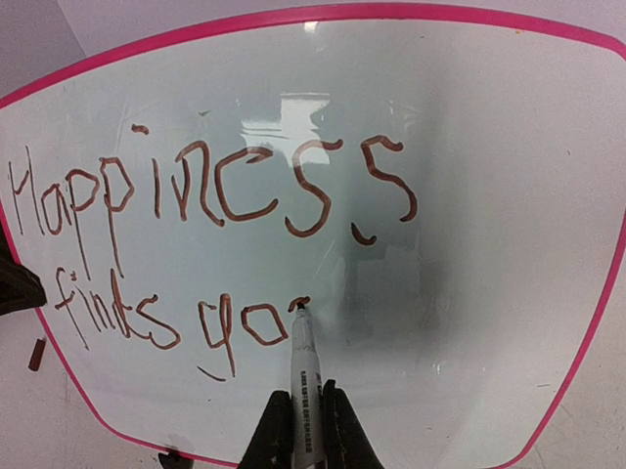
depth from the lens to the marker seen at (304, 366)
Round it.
10 centimeters.

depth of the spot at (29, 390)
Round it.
29 centimeters.

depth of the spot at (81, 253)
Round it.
16 centimeters.

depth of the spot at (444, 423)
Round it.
18 centimeters.

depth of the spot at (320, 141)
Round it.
12 centimeters.

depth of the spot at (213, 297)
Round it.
16 centimeters.

